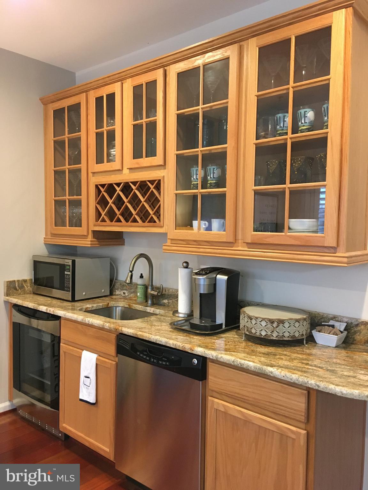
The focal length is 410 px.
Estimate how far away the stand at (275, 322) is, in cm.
209.5
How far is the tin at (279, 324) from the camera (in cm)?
209.5
